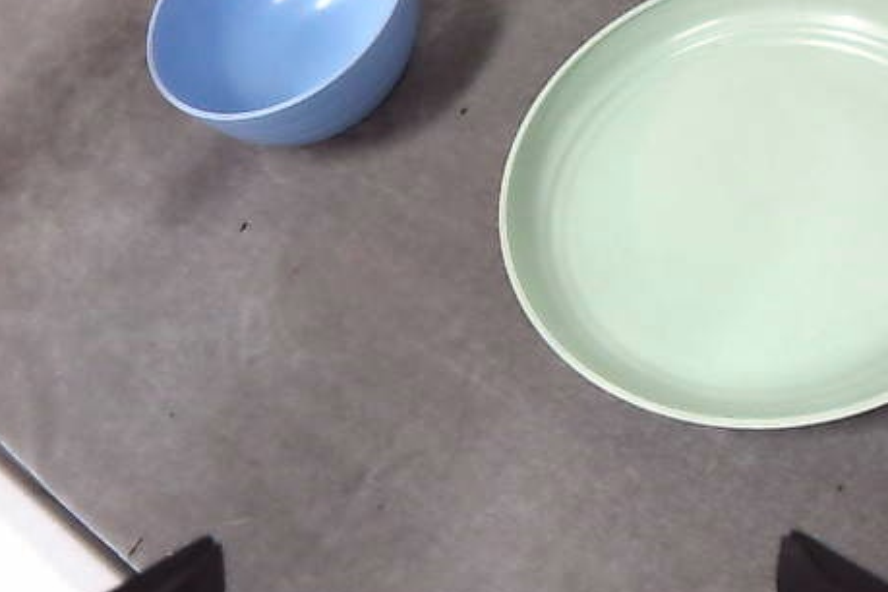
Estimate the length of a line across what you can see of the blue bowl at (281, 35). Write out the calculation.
Actual size ≈ 13.3 cm
Edges: (151, 18), (416, 18)
Size in the image = 416 − 151 = 265 px
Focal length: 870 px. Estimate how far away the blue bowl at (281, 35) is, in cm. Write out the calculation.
Distance = focal length × actual size / size in the image = 870 × 13.3 / 265 = 43.7 cm
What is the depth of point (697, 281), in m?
0.341
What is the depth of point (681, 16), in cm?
37.3
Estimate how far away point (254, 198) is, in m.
0.436
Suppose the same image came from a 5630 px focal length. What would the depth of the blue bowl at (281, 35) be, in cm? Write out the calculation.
Distance = focal length × actual size / size in the image = 5630 × 13.3 / 265 = 282.6 cm
